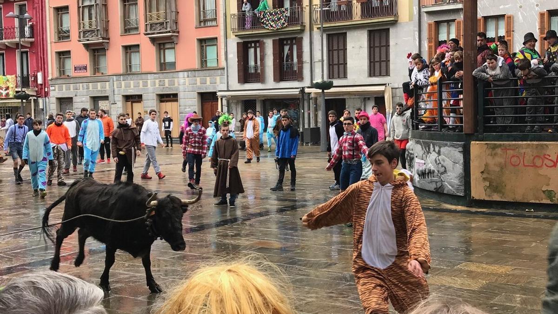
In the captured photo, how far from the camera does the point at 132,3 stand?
41750mm

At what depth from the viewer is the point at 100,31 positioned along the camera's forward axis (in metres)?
42.0

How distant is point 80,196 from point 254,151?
16.4 meters

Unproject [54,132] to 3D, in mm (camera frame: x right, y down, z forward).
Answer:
(-5657, -608, 17781)

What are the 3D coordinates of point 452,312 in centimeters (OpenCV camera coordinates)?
(41, 37, 166)

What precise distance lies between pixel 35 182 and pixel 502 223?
9.95 metres

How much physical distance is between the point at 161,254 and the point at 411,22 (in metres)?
26.0

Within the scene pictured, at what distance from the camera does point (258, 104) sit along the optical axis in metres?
37.5

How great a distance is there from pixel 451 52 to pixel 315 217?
30.4 feet

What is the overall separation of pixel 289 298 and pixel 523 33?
29.6 m

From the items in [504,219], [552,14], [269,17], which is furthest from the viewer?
[269,17]

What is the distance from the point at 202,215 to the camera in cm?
1208

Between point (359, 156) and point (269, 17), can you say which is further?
point (269, 17)

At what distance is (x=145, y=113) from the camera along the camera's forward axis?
41.9m

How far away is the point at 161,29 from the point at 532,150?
1233 inches

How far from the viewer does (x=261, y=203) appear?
44.1ft

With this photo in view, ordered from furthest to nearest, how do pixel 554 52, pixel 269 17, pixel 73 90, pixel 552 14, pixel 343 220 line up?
1. pixel 73 90
2. pixel 269 17
3. pixel 552 14
4. pixel 554 52
5. pixel 343 220

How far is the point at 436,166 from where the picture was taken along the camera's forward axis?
12.9 m

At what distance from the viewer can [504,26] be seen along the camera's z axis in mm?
29906

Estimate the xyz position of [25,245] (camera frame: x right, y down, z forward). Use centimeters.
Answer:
(-347, 122, 968)

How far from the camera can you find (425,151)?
13352mm

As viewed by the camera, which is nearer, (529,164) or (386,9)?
(529,164)

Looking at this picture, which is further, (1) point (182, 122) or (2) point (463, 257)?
(1) point (182, 122)
